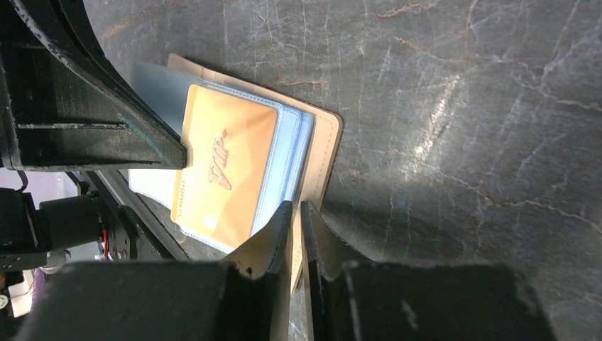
For the card holder at pixel <328, 138> versus the gold credit card at pixel <227, 167>, the deeper object is the gold credit card.
Weighing pixel <177, 203> against pixel <259, 103> for camera distance, the nearer is pixel <259, 103>.
Seen from the camera, of pixel <200, 230> and pixel <443, 255> the further one is pixel <200, 230>.
